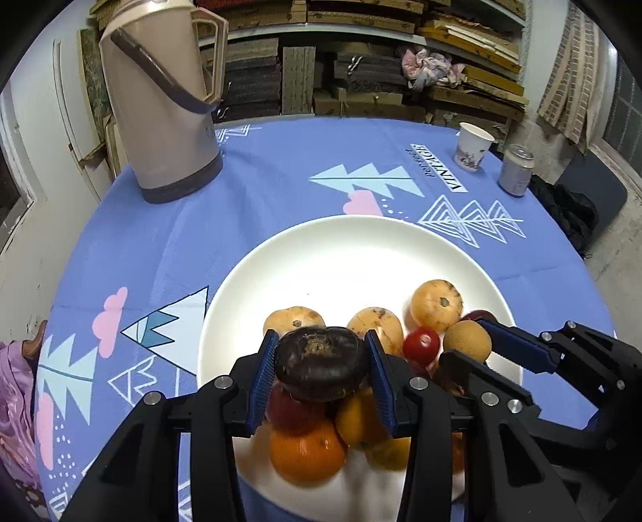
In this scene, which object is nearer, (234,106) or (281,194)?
(281,194)

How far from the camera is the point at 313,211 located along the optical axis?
29.5 centimetres

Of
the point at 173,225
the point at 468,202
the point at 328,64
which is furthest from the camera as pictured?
the point at 328,64

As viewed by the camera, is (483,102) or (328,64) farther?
(328,64)

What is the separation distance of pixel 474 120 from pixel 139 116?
1.55 metres

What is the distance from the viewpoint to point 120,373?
0.16 meters

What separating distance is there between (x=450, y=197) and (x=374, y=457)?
35.2cm

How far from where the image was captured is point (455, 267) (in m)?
0.21

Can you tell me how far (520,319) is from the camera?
0.678 ft

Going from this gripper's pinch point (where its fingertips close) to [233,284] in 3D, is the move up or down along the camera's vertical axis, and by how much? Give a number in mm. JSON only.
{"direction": "up", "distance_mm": 26}

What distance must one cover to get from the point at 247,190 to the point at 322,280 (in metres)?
0.19

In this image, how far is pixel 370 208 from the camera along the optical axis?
0.30 metres

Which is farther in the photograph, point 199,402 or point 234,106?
point 234,106

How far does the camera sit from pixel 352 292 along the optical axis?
0.22 m

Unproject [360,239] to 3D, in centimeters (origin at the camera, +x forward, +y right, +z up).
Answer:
(23.6, 3.7, 3.3)

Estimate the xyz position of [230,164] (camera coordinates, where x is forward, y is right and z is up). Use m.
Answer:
(0.374, -0.157, 0.187)

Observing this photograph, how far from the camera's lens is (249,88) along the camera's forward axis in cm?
94.5

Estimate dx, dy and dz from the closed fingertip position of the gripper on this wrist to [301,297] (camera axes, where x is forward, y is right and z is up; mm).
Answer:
(82, -17, 14)

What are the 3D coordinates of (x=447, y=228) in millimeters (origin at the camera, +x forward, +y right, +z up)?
(286, 161, 58)

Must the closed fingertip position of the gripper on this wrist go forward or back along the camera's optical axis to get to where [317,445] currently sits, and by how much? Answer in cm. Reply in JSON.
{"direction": "back", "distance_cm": 2.1}

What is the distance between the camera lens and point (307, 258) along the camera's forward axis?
8.90 inches

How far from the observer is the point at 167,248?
259 mm

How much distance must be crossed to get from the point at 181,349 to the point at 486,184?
0.52 m

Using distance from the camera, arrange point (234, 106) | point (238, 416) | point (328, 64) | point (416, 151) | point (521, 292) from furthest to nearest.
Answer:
1. point (328, 64)
2. point (234, 106)
3. point (416, 151)
4. point (521, 292)
5. point (238, 416)

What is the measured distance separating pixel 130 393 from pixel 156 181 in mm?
294

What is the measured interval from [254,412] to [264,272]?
149mm

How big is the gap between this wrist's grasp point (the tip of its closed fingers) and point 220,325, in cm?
8.7
